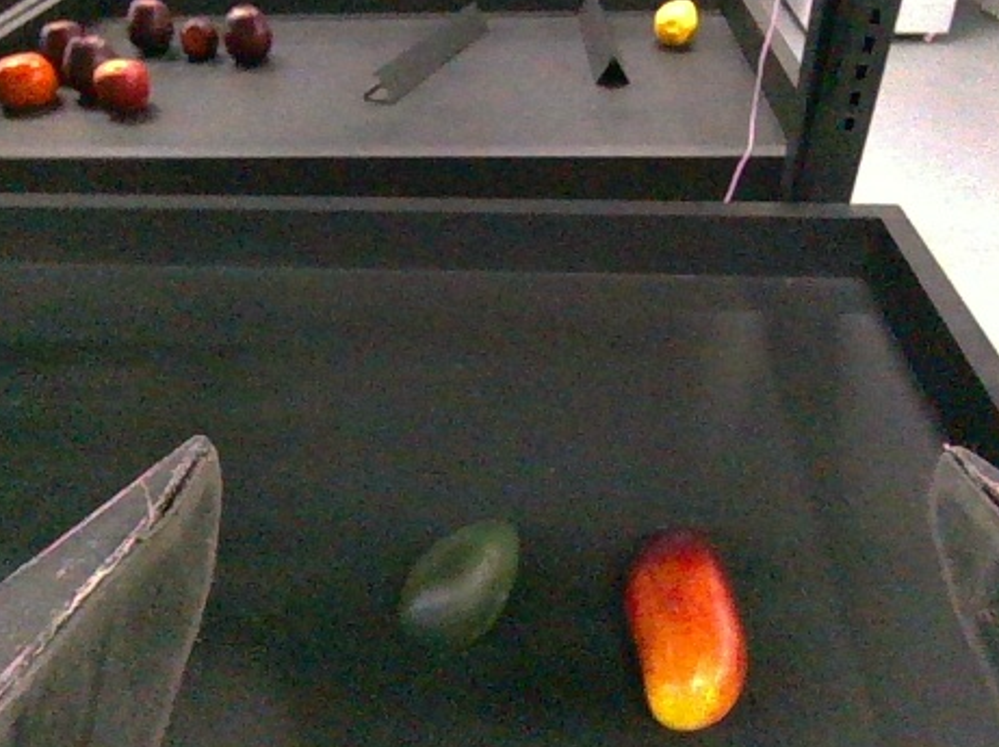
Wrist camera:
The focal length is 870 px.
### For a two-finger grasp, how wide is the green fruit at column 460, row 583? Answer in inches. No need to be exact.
2 in

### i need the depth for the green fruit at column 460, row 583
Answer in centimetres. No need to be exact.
50 cm

